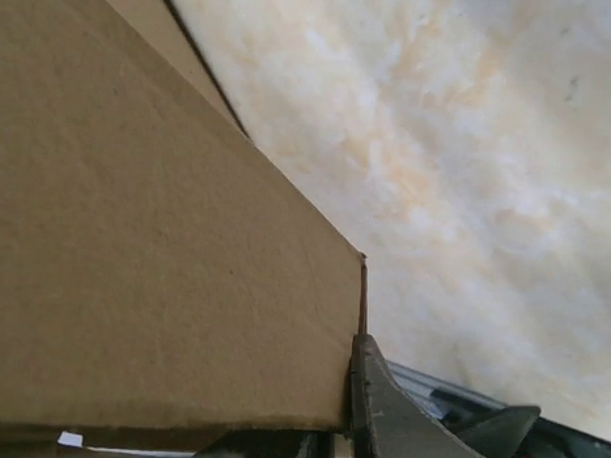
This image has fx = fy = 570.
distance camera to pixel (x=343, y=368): 10.7 cm.
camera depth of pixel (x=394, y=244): 45.8 cm.
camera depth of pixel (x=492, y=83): 23.9 cm.
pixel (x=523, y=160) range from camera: 25.4 cm.
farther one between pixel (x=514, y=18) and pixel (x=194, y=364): Pixel (x=514, y=18).
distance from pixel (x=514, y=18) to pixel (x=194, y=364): 18.5 cm.
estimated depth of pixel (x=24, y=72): 6.6 cm.
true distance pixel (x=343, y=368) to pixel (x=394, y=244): 35.8 cm.
